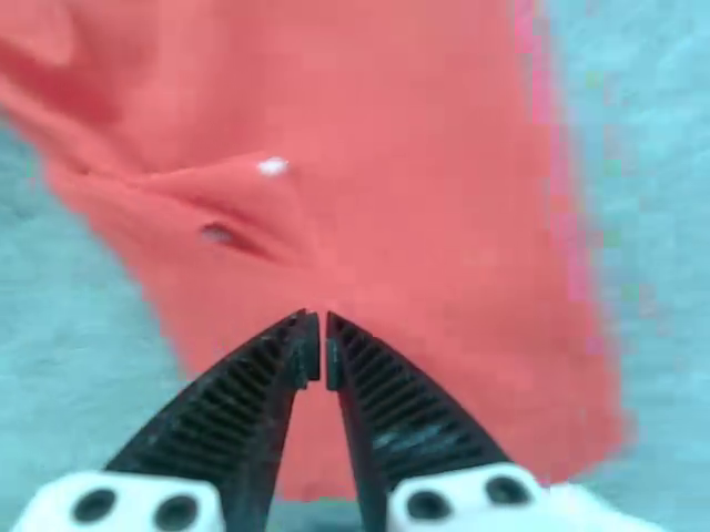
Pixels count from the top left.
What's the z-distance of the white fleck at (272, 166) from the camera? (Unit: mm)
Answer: 154 mm
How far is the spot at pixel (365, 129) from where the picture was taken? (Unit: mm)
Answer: 150 mm
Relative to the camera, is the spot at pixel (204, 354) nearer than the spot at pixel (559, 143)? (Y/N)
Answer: N
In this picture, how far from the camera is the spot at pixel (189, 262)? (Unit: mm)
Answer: 168 mm
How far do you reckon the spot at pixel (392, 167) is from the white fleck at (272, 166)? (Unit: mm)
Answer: 37 mm
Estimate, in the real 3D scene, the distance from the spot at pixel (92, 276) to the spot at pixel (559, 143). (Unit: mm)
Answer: 155 mm
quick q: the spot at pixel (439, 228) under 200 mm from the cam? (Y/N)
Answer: Y
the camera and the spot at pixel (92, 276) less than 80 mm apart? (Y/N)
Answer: N
